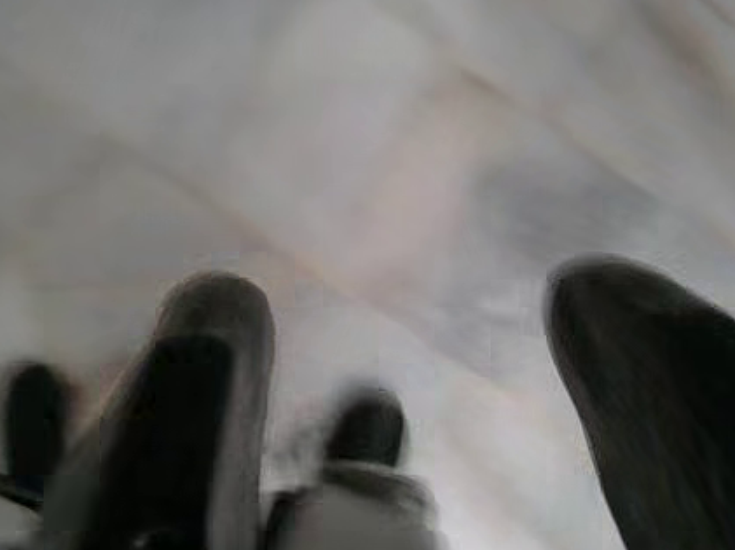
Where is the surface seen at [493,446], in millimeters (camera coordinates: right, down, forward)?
(116, 160, 665)

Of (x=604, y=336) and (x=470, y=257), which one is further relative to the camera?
(x=470, y=257)

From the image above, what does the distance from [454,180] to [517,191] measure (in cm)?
6.3

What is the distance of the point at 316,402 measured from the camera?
2.127 feet

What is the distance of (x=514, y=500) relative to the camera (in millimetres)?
662

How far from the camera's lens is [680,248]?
2.360 ft

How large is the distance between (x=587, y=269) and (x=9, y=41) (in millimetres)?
863

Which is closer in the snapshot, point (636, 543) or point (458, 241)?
point (636, 543)

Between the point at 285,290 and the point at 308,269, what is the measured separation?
2.9 centimetres

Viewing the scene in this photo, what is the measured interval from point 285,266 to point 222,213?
7.7 cm

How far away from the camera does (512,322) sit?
0.679 meters

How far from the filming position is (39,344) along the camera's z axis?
626 mm

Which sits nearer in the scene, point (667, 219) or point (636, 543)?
point (636, 543)

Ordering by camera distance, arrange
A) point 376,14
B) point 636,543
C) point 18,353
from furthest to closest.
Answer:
point 376,14 → point 18,353 → point 636,543

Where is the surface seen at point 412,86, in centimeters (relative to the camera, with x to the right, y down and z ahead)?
(4.4, -18.3, 69.1)

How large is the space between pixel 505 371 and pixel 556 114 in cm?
26.2

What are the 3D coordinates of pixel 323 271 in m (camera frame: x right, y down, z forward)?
(-0.041, -0.002, 0.660)

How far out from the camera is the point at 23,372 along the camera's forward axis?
526mm

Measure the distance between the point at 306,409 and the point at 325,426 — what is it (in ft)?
0.078

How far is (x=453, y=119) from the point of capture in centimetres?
69.2

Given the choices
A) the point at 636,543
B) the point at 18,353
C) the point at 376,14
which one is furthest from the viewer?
the point at 376,14

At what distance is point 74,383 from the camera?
616mm

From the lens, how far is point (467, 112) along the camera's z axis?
0.696 m
